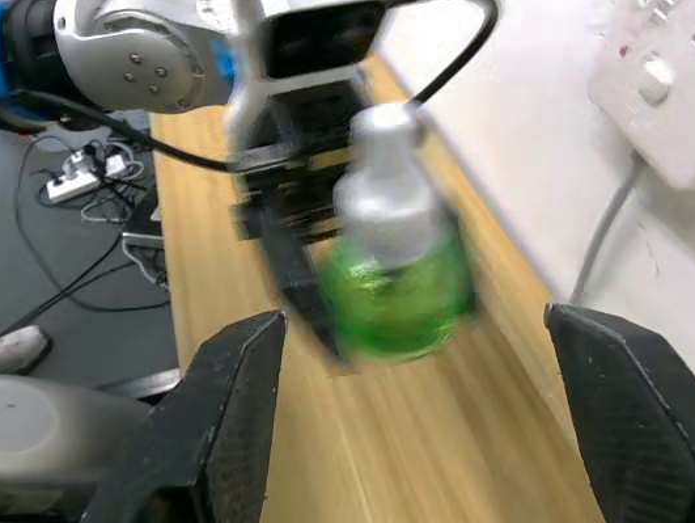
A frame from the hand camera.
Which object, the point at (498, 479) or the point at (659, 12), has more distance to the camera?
the point at (498, 479)
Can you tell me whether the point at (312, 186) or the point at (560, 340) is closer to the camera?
the point at (560, 340)
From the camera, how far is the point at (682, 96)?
~22.8 cm
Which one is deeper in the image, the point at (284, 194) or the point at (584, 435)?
the point at (284, 194)
